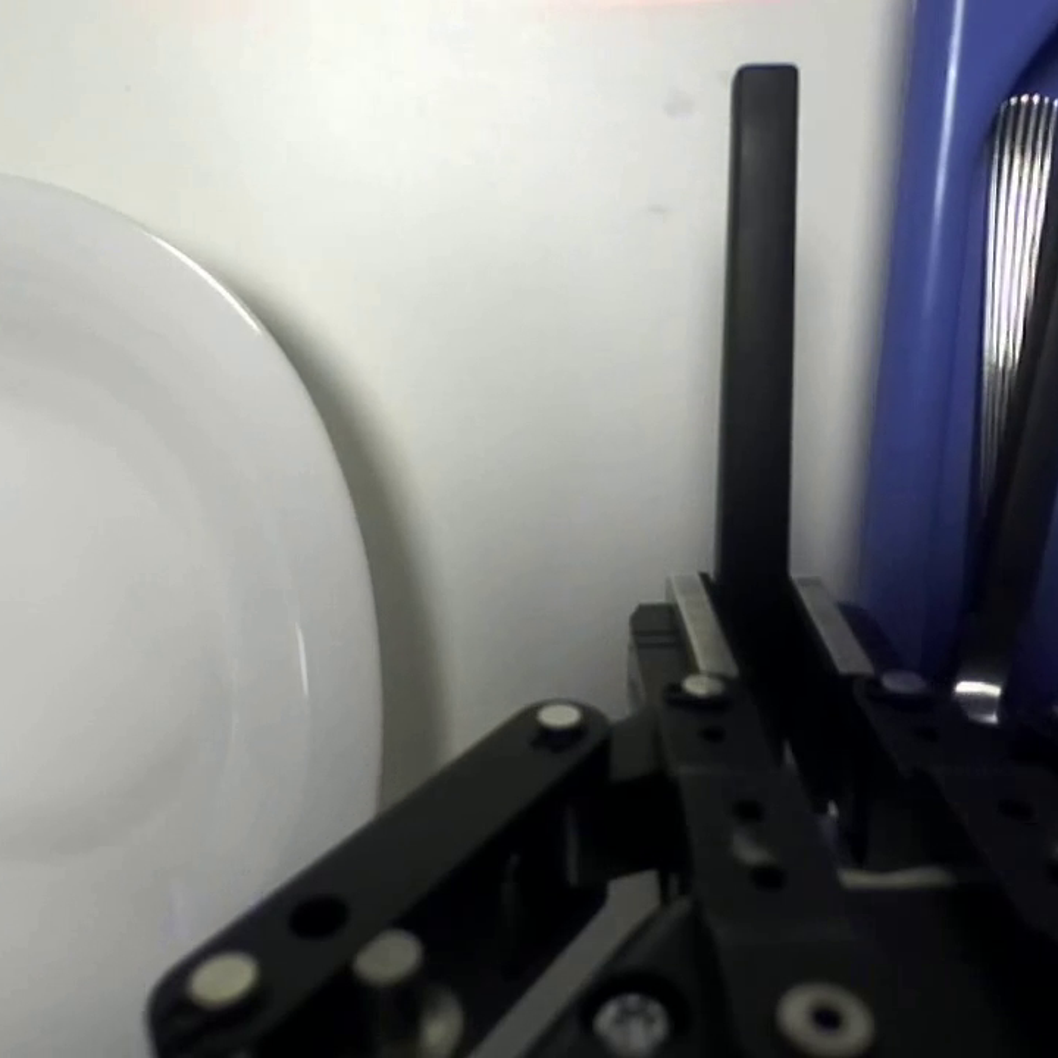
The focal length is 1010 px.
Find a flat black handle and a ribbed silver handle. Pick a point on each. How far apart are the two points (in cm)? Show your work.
Flat black handle: at (760, 322), depth ≈ 16.6 cm
Ribbed silver handle: at (1008, 278), depth ≈ 21.6 cm
Offset in the image plane ≈ 6.7 cm
Depth offset = 21.6 - 16.6 = 5.0 cm
Straight-line distance = √(offset in the image plane² + depth offset²) = √(6.7² + 5.0²) = 8.4 cm
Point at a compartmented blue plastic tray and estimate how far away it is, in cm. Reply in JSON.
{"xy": [923, 340], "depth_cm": 18.4}
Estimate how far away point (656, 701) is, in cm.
12.6
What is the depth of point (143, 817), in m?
0.25
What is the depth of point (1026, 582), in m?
0.22
